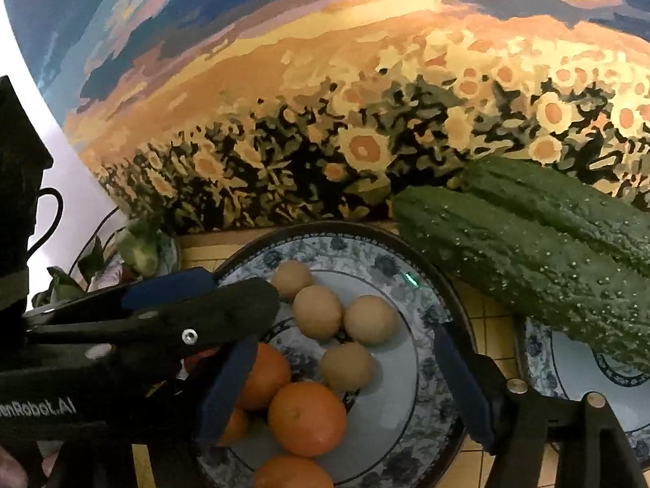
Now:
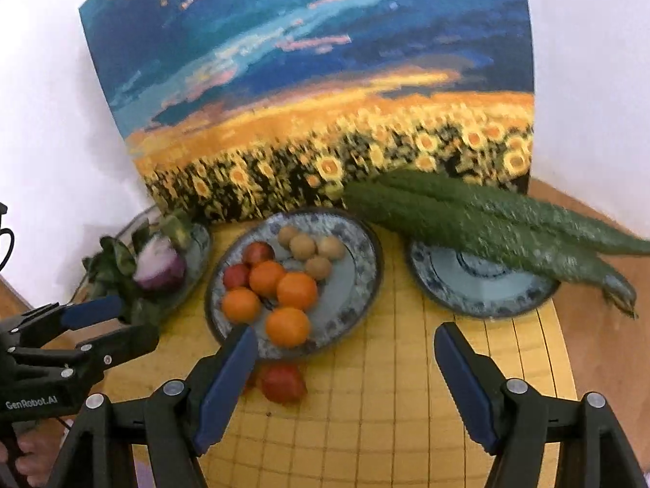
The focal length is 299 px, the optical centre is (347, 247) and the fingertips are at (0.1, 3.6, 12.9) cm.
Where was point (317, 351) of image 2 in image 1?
out of view
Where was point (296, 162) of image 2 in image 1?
[300, 139]
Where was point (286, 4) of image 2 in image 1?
out of view
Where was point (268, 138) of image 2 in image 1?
[243, 98]
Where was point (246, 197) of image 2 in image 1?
[225, 197]
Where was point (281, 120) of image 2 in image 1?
[263, 62]
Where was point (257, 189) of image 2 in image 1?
[239, 186]
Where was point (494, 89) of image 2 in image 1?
out of view
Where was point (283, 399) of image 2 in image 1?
out of view
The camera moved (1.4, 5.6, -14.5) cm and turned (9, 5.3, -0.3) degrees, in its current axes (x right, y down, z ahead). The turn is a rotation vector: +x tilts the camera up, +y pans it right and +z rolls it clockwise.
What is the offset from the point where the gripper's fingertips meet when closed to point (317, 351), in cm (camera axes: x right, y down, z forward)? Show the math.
In image 1: out of view, so can't triangulate
Depth ≈ 20.6 cm
Right of the camera ≈ -2.2 cm
Down from the camera ≈ 7.5 cm
Offset = (right, down, depth) - fingertips = (-2.2, 7.5, 20.6) - (0.1, 3.6, 12.9) = (-2.3, 3.9, 7.7) cm
Is that point where the fingertips would close? no
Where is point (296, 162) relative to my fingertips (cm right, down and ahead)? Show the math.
In image 1: (300, 139)
Lens distortion: small
Corrected for the turn = (300, 139) rotated by (-9, -5.3, 0.3) degrees = (274, 188)
Parallax in y = 188 - 162 = 26 px
Pixels from centre = 188 - 247 = -59 px
Depth = (focal length * move down - pixels from centre * move ahead) / parallax = (299 * 5.6 - (-59) * (-14.5)) / 26 = (1674.4 - 855.5) / 26 = 818.9 / 26 = 31.5 cm
Right of the camera ≈ -5.6 cm
Down from the camera ≈ -9.4 cm
Offset = (right, down, depth) - fingertips = (-5.6, -9.4, 31.5) - (0.1, 3.6, 12.9) = (-5.7, -13.0, 18.6) cm
Is that point where the fingertips would close? no
